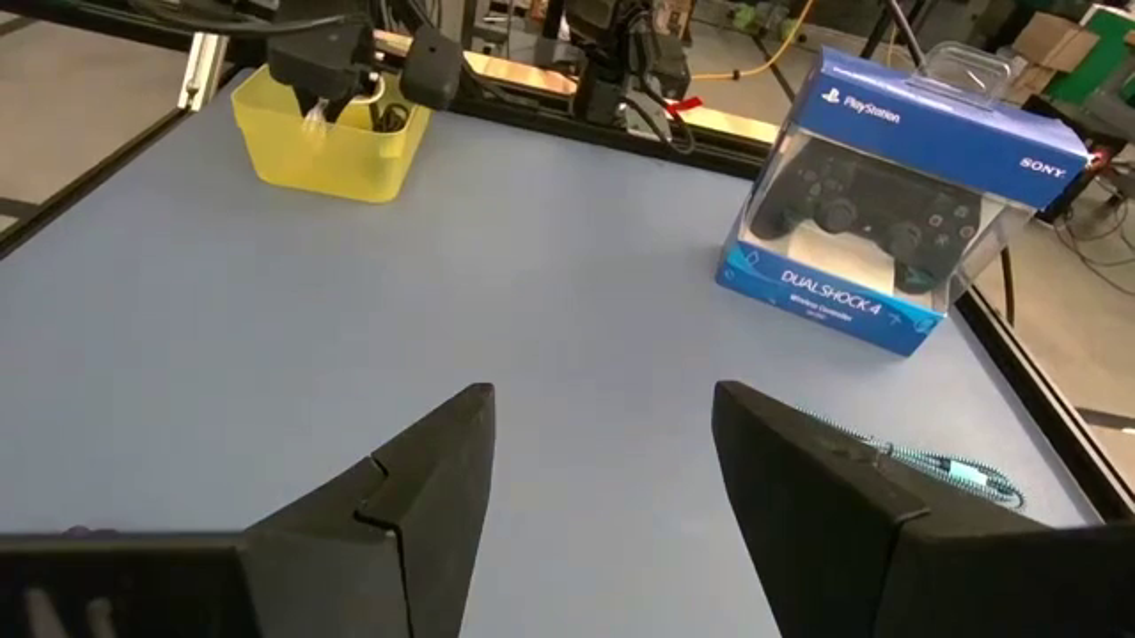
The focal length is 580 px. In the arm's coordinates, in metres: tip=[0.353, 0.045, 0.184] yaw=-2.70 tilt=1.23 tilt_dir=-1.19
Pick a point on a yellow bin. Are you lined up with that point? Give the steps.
Yellow bin: at (328, 132)
Going straight down, the gripper lands: below the picture
Error right in the picture ≈ -0.165 m
Error up in the picture ≈ 0.328 m
Picture right, in the arm's axes = (cos(yaw), sin(yaw)) = (cos(-2.70), sin(-2.70)) = (-0.904, -0.427)
Picture up, in the arm's axes = (-sin(yaw), cos(yaw)) = (0.427, -0.904)
Move = error right * picture right + error up * picture up = -0.165 * (-0.904, -0.427) + 0.328 * (0.427, -0.904) = (0.289, -0.226) m
New position = tip + move = (0.353, 0.045) + (0.289, -0.226) = (0.642, -0.181) m
Distance to move = sqrt(0.289^2 + (-0.226)^2) = 0.367 m
Lined up (within 0.02 m)? 0.367 >= 0.02, so no
